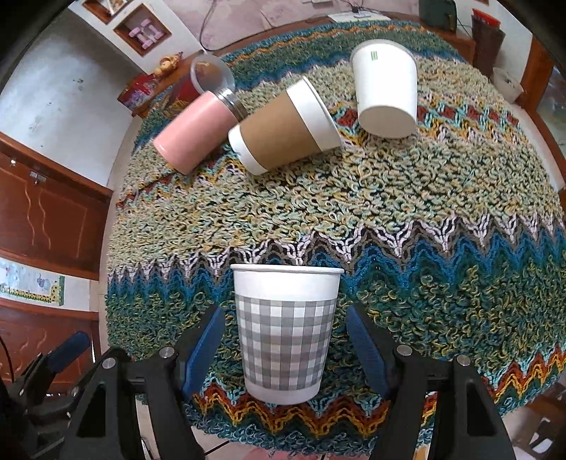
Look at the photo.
Could you check if the spot at pixel (134, 138) is closer to the camera than 330 cm?

Yes

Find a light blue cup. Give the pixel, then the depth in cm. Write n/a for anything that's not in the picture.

n/a

For this image, determine the depth of the spot at pixel (263, 341). Tell me briefly.

Estimated at 10.9 cm.

Where in the image can you see the knitted zigzag tablecloth? Write n/a for anything that's not in the picture.

(407, 198)

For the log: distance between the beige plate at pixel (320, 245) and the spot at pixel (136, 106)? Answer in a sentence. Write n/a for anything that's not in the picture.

n/a

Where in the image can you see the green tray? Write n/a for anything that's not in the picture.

n/a

